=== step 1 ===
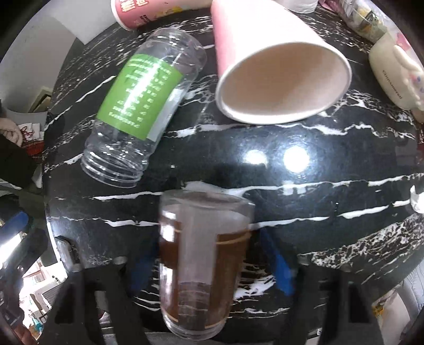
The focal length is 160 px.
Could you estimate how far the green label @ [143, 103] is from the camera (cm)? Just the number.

9.1

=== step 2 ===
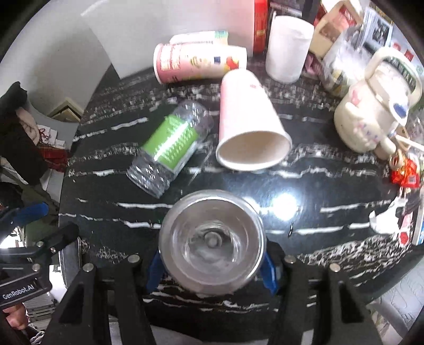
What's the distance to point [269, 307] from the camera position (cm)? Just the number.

17.0

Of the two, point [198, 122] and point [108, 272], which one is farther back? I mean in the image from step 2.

point [198, 122]

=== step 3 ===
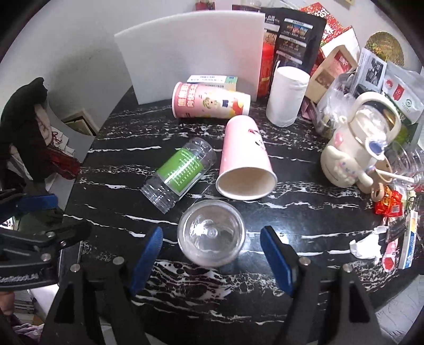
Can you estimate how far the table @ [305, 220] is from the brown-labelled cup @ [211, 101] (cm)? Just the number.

29.1

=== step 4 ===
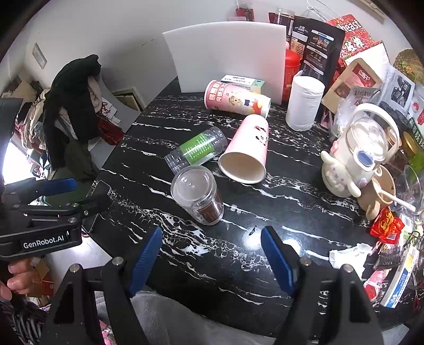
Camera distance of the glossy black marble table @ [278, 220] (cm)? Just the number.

28.0

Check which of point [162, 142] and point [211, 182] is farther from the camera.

point [162, 142]

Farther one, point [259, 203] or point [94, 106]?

point [94, 106]

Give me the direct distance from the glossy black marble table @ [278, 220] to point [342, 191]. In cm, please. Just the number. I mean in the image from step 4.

14.3

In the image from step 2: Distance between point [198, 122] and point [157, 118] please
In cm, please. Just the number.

11.7

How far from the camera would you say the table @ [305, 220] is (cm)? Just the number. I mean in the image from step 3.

24.3

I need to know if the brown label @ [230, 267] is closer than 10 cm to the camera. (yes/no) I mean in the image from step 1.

Yes.

